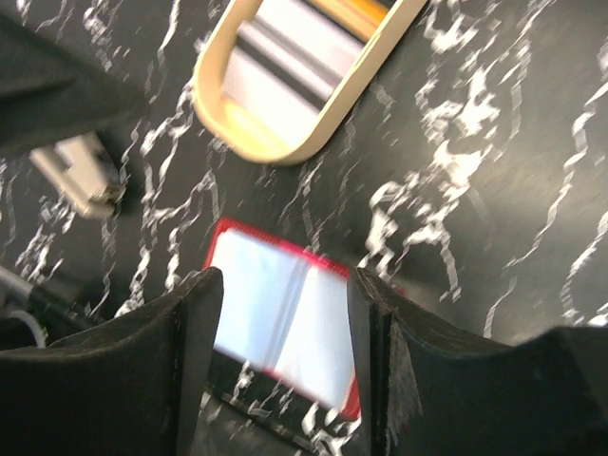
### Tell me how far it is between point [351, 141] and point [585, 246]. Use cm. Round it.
16

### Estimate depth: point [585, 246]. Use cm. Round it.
22

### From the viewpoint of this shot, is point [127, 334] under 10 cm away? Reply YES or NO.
YES

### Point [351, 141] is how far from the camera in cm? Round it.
27

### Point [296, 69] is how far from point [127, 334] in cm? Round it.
21

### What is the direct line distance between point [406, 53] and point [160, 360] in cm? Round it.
25

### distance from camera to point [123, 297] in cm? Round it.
36

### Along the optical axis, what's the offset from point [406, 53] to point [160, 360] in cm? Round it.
-17

